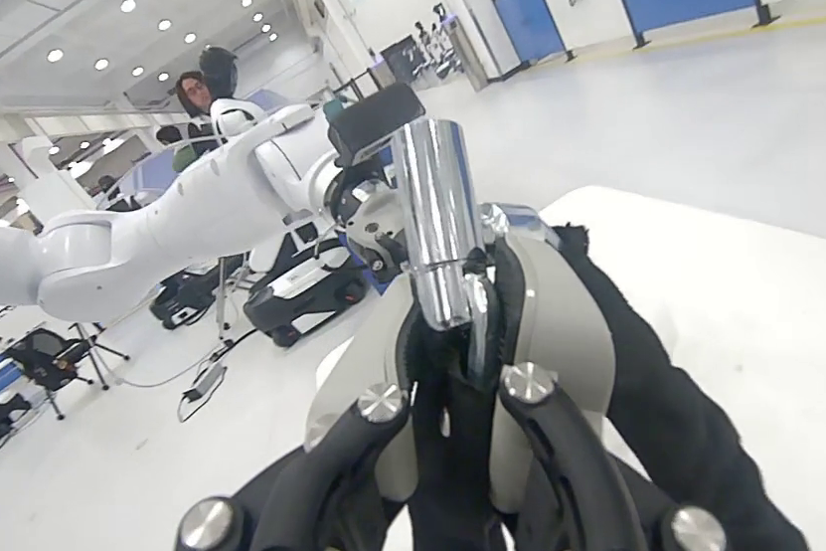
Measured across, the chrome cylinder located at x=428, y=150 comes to 17 mm.
